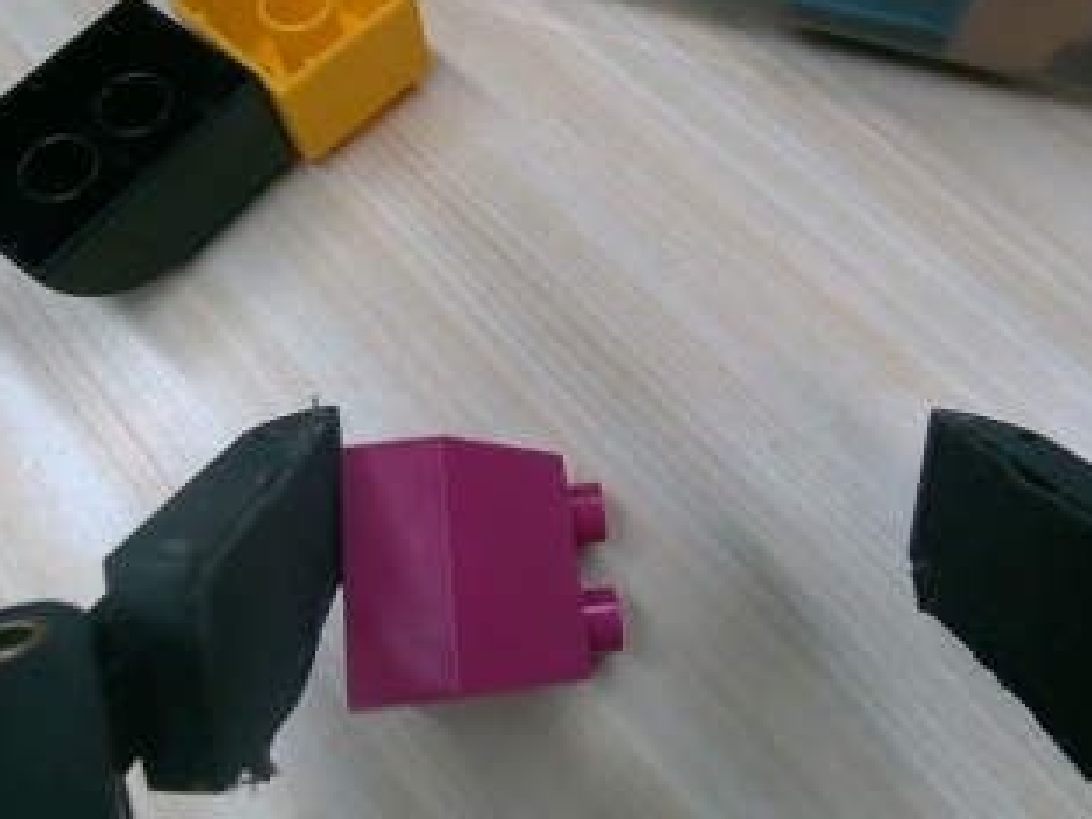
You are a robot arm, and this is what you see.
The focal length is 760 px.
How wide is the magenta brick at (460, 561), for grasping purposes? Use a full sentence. The breadth of the magenta brick at (460, 561) is about 2.8 cm.
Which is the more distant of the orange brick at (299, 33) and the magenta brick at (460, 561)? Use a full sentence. Of the orange brick at (299, 33) and the magenta brick at (460, 561), the more remote from the camera is the orange brick.
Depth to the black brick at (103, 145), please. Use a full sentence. Measured from the camera, the black brick at (103, 145) is 12.6 cm away.
